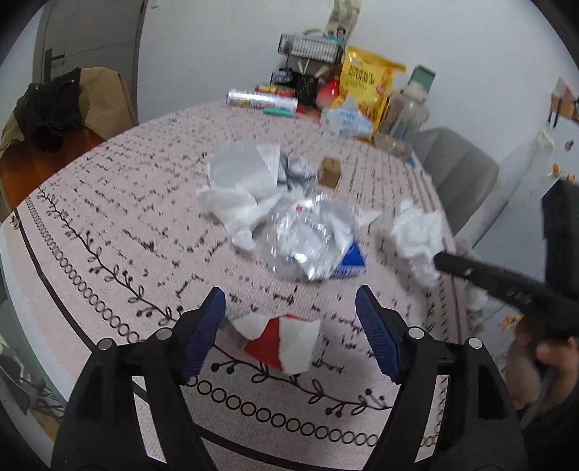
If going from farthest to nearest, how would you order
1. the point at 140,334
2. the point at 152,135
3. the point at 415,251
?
1. the point at 152,135
2. the point at 415,251
3. the point at 140,334

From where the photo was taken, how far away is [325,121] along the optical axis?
21.62 inches

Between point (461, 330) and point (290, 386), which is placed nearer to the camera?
point (290, 386)

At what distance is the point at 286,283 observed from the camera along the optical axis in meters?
0.19

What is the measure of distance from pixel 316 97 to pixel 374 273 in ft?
2.38

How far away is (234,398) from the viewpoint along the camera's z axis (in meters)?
0.12

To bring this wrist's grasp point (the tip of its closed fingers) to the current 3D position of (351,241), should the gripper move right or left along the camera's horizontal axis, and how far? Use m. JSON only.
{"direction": "right", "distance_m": 0.052}

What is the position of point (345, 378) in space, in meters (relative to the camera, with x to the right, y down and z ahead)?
(0.044, 0.113, 0.141)

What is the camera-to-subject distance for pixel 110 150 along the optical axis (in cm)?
28.6

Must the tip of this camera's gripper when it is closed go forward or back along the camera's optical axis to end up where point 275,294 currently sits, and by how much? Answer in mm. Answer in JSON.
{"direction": "forward", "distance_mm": 53}

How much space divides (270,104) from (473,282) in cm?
60.8

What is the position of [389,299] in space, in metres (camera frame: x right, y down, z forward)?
(0.103, 0.068, 0.205)

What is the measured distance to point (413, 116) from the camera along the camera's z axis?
1.538 ft

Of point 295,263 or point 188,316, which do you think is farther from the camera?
point 295,263

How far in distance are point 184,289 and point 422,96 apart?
653 millimetres

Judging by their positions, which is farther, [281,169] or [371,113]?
[371,113]

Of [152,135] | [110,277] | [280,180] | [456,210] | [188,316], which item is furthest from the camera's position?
[456,210]

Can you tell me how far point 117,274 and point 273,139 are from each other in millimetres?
369

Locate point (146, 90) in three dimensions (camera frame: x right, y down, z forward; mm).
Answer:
(-1077, -1067, 1160)

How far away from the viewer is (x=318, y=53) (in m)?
0.68

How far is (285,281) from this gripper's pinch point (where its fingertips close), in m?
0.07

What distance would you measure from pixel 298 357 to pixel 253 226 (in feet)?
0.37

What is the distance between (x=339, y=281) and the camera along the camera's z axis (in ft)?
0.68

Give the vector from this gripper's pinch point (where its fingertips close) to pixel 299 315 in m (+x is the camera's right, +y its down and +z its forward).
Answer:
(0.008, 0.033, 0.044)

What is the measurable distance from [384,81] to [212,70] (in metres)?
0.96

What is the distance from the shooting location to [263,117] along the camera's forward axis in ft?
1.69

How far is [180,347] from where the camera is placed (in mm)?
67
